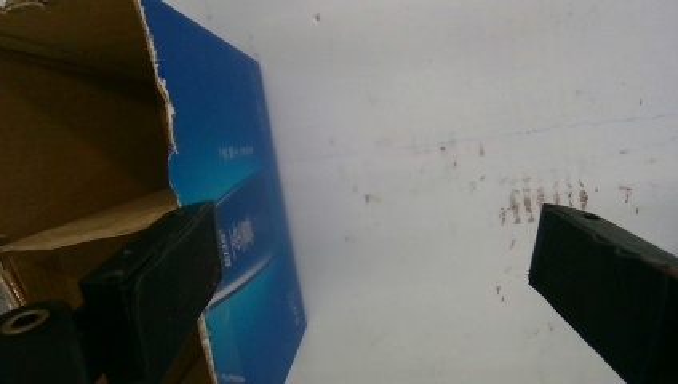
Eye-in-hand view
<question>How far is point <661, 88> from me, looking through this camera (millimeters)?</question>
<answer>267 millimeters.</answer>
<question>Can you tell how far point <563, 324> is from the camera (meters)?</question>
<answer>0.311 meters.</answer>
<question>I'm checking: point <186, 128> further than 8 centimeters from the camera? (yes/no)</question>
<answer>Yes.</answer>
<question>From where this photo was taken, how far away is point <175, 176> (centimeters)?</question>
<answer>14.9 centimeters.</answer>
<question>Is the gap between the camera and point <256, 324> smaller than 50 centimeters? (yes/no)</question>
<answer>Yes.</answer>
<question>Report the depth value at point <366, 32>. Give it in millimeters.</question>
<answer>280 millimeters.</answer>
